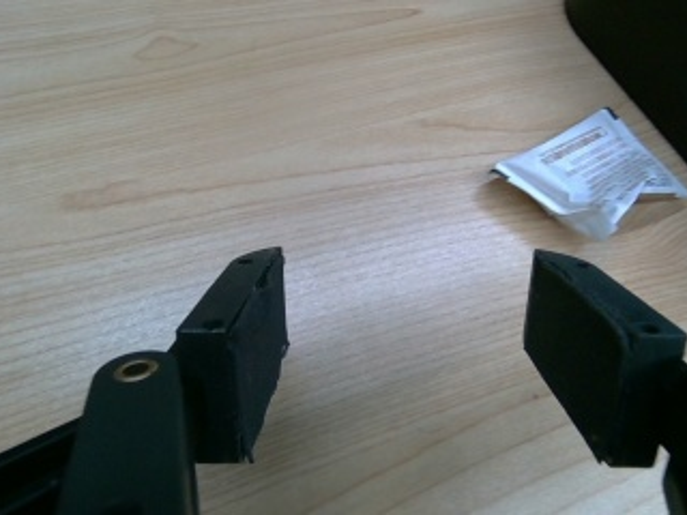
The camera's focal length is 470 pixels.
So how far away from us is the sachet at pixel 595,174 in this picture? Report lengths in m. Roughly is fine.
The depth is 0.15 meters.
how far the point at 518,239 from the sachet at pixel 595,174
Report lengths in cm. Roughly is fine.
Around 4 centimeters, point to point.
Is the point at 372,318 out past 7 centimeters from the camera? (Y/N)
Y
